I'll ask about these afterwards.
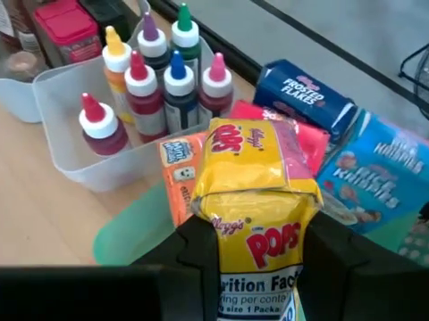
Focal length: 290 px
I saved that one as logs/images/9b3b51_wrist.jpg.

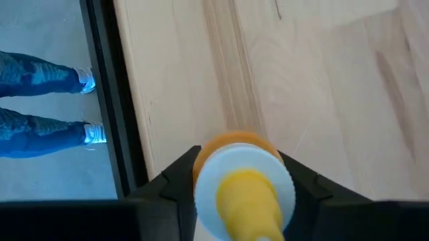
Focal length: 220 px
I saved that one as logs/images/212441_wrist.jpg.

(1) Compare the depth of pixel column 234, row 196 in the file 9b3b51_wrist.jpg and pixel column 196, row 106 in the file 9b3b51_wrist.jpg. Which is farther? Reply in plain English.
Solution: Pixel column 196, row 106 in the file 9b3b51_wrist.jpg.
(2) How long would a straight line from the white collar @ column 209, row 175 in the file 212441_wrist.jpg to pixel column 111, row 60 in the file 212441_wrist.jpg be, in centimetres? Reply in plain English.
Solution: approx 14.8cm
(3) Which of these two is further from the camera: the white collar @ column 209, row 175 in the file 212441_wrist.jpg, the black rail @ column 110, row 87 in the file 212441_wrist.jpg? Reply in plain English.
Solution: The black rail.
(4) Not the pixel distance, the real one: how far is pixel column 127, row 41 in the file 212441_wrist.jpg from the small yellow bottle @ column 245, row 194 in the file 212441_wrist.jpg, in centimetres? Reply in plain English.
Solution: 16.3cm or so.
